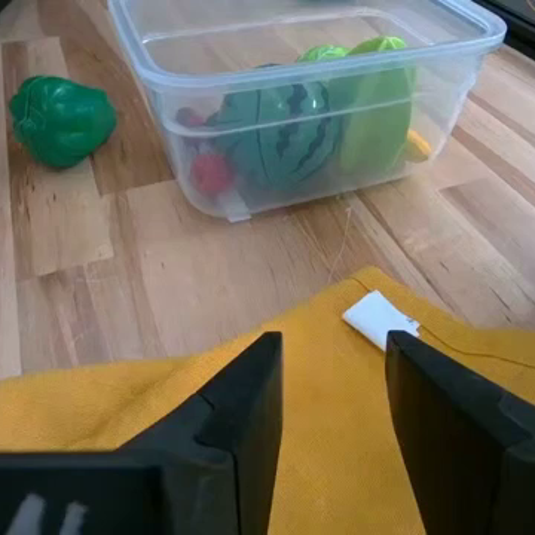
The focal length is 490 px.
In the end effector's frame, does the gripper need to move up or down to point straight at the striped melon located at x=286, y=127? Up.
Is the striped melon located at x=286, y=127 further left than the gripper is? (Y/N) Y.
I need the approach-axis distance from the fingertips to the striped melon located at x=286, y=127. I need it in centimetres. Approximately 13.0 cm.
